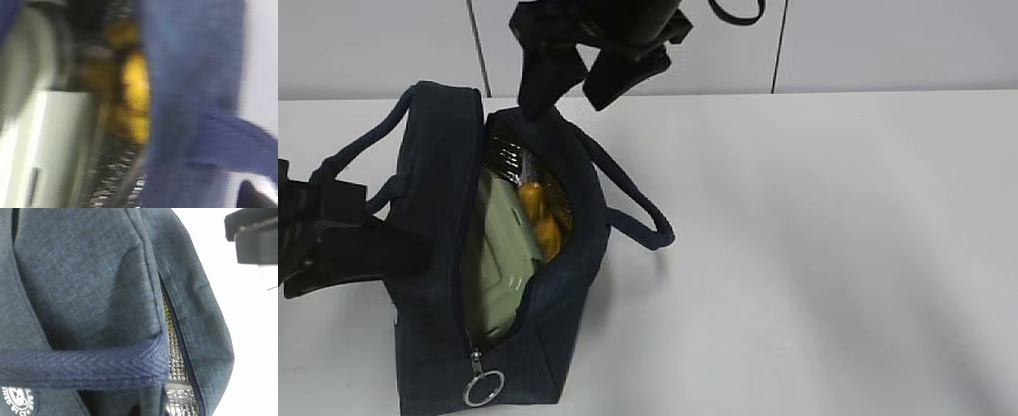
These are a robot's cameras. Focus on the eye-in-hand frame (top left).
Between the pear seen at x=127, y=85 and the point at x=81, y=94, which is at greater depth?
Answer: the pear seen at x=127, y=85
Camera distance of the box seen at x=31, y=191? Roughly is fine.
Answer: 9 inches
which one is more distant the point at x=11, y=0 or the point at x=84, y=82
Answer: the point at x=84, y=82
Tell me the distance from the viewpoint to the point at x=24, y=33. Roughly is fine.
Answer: 9 inches
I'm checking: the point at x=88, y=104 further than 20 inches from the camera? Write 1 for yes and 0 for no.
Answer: 0
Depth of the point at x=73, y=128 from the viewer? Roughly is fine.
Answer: 9 inches
